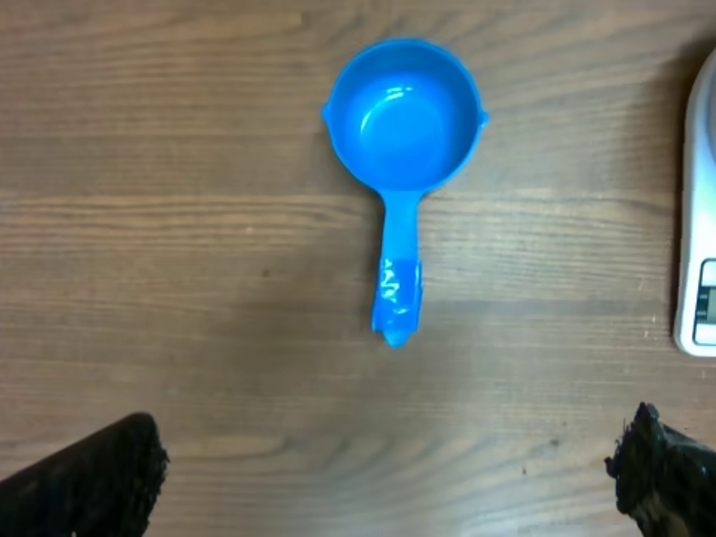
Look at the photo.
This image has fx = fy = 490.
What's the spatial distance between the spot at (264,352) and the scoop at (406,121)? Best guess: 17.8 cm.
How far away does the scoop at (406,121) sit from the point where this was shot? Somewhere near 31.3 cm.
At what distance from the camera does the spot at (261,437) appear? Close to 32.9 cm.
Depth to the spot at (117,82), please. Somewhere near 33.9 cm.
